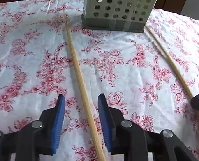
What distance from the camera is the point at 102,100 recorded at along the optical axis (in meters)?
0.113

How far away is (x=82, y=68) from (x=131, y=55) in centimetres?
8.7

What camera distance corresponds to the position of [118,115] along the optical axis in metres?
0.095

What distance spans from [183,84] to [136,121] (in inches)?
4.65

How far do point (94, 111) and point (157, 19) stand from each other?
0.317m

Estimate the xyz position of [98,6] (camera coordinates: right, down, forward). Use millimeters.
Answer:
(0, -125, 211)

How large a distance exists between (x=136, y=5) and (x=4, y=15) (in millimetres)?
276

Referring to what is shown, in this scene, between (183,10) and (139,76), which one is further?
(183,10)

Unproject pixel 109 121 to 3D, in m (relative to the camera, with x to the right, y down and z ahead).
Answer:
(0.007, 0.027, 0.088)

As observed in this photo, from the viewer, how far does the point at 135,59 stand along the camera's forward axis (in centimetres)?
21.6

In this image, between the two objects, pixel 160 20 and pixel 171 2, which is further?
pixel 171 2

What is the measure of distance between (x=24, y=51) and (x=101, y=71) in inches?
4.68

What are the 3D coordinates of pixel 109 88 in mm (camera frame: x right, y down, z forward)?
(12, 10, 175)

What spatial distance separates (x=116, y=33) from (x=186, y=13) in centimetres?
189.3

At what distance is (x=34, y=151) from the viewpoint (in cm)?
5.7

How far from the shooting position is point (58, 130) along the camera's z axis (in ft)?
0.276

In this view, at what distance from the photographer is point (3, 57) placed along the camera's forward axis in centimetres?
16.8

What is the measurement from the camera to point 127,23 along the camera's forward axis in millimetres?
245

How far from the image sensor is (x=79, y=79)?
171 millimetres

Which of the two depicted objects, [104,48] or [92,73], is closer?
[92,73]

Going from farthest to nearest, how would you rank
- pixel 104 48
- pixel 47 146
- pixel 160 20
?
pixel 160 20
pixel 104 48
pixel 47 146

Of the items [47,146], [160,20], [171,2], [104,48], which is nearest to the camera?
[47,146]

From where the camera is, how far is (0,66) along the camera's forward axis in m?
0.158
